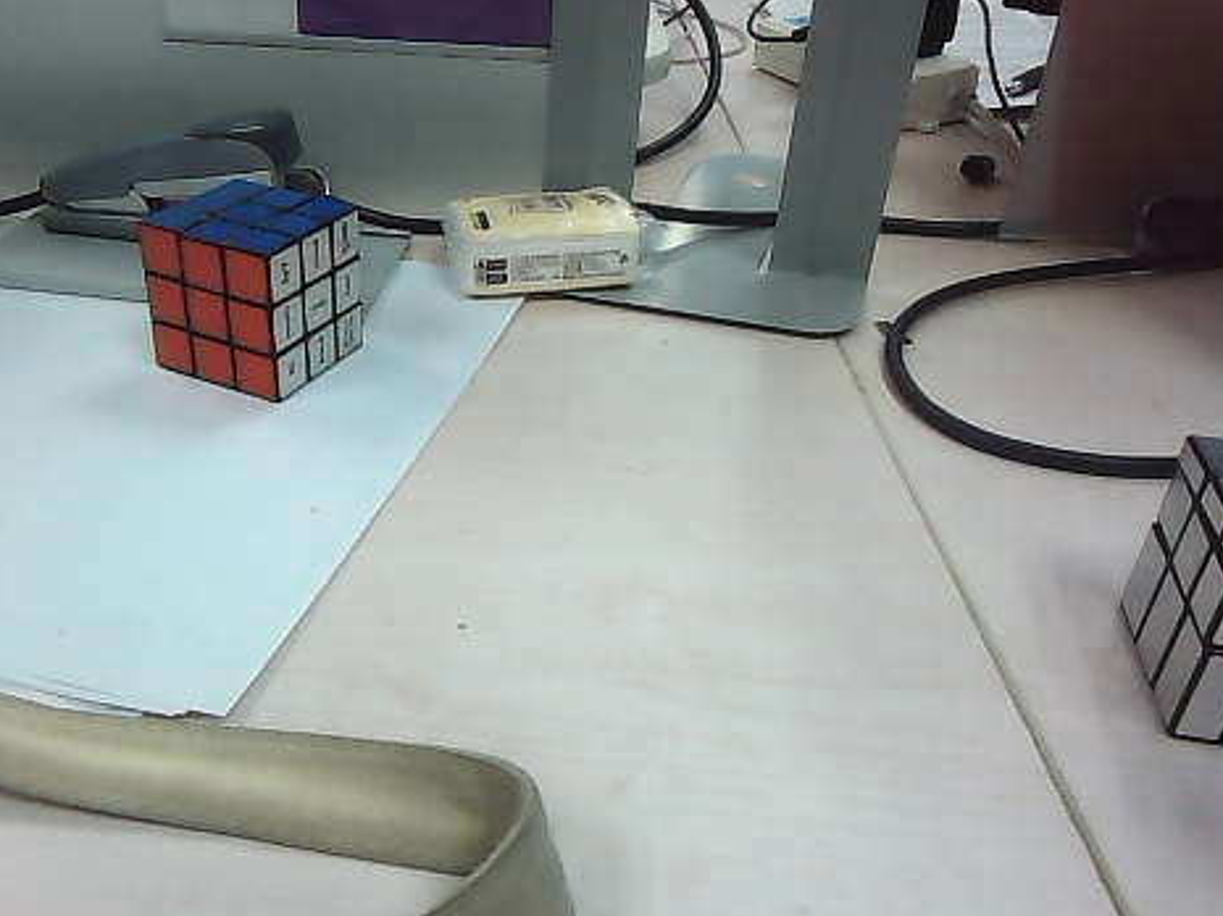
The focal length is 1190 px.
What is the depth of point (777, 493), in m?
0.391
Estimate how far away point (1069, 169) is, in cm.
56.2
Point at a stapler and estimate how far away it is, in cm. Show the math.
Position in the image: (98, 193)
Edges: (40, 218), (297, 141)
Size in pixels = √((297 - 40)² + (218 - 141)²) = 268 px
Actual size ≈ 12.9 cm
Distance from the camera = focal length × actual size / size in pixels = 1190 × 12.9 / 268 = 57.3 cm
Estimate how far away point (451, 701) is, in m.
0.307
